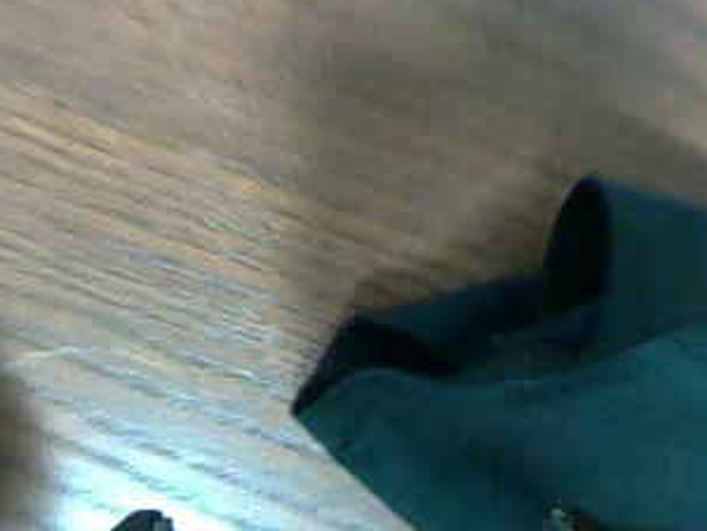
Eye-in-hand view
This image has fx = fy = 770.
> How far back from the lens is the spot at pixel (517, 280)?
0.182m
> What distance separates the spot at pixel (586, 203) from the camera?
0.183m
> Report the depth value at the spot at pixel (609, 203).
0.183m
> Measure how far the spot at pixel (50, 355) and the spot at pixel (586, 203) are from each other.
0.132m
